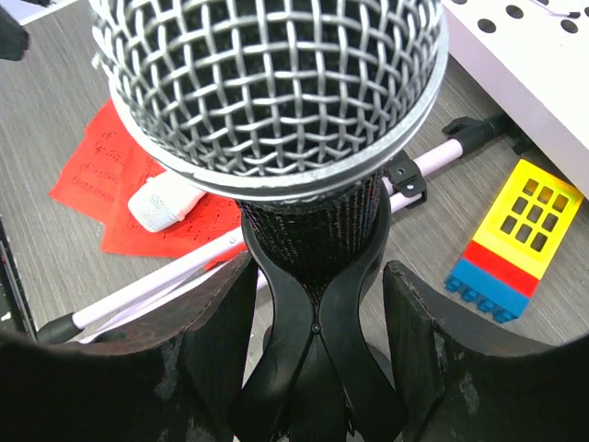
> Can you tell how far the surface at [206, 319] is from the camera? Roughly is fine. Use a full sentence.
Measured from the camera, the surface at [206, 319] is 92 mm away.
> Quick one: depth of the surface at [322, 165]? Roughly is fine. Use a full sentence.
The surface at [322, 165] is at a depth of 75 mm.
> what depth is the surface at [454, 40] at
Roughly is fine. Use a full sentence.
The surface at [454, 40] lies at roughly 342 mm from the camera.
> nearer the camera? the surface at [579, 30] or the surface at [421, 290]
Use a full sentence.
Depth-wise, of the surface at [579, 30] and the surface at [421, 290], the nearer is the surface at [421, 290].
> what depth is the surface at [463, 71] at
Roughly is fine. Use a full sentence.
Measured from the camera, the surface at [463, 71] is 434 mm away.
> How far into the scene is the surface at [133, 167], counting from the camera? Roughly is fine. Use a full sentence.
The distance from the camera to the surface at [133, 167] is 437 mm.
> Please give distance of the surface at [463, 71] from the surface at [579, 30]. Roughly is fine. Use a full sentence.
A straight line from the surface at [463, 71] to the surface at [579, 30] would be 117 mm long.
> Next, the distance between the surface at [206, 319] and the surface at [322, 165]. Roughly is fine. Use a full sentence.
Going straight from the surface at [206, 319] to the surface at [322, 165] covers 45 mm.
